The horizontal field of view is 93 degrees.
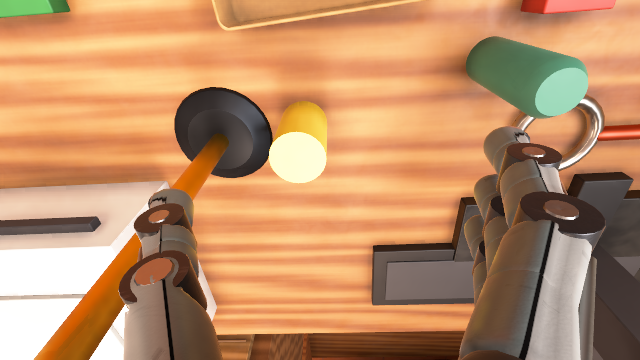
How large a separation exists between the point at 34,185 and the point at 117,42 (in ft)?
0.870

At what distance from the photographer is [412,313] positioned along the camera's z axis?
565 millimetres

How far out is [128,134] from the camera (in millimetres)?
388

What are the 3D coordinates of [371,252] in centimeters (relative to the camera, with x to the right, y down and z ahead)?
(8.2, 11.5, 48.6)

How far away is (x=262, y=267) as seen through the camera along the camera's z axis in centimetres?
51.1

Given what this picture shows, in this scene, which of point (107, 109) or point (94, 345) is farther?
point (107, 109)

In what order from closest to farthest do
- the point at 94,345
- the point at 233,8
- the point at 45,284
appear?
the point at 94,345, the point at 233,8, the point at 45,284

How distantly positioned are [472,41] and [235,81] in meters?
0.261

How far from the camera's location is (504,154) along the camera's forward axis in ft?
0.305

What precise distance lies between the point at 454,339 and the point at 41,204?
197.2 cm

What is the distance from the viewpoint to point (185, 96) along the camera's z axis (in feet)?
1.182

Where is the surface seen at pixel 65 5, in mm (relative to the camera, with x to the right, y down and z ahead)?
(-257, -176, 308)

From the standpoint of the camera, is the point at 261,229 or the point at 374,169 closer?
the point at 374,169

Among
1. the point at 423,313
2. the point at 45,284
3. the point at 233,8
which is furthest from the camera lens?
the point at 423,313

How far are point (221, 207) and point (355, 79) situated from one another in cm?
26.0

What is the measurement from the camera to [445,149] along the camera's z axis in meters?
0.387

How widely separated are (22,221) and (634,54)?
2.272ft

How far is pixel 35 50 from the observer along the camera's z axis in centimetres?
33.7

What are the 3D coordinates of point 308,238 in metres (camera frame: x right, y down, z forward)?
(-0.018, 0.091, 0.474)

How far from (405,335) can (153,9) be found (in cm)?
189.7

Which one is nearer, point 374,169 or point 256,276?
point 374,169

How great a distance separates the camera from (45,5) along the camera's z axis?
29.2cm

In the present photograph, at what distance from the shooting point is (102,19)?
0.319 meters
